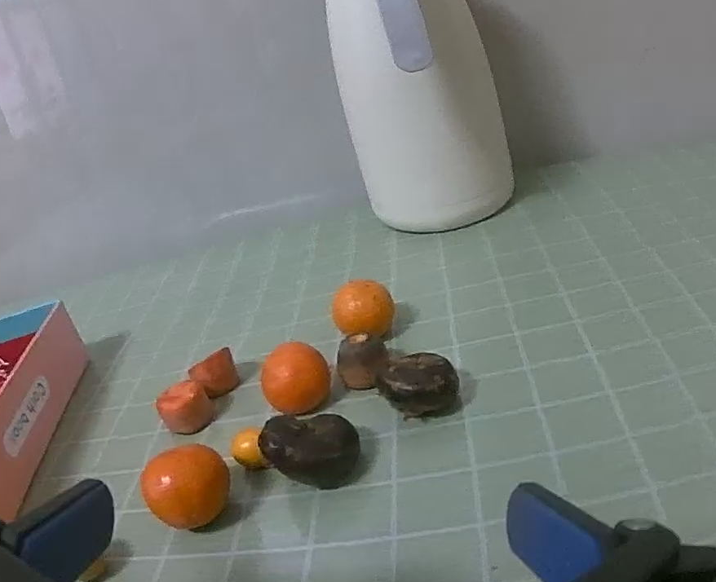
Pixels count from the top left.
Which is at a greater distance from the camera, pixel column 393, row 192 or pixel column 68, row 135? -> pixel column 68, row 135
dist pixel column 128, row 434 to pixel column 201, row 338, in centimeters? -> 10.4 cm
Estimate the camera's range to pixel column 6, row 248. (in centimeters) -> 66.9 cm
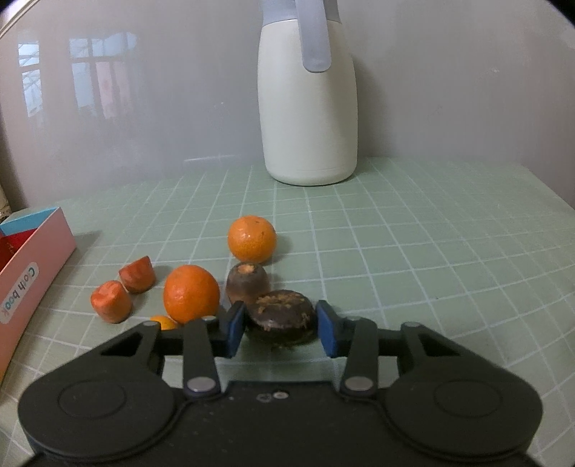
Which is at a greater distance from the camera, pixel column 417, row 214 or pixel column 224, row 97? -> pixel column 224, row 97
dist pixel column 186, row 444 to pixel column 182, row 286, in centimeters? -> 12.2 cm
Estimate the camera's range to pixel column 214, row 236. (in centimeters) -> 25.1 cm
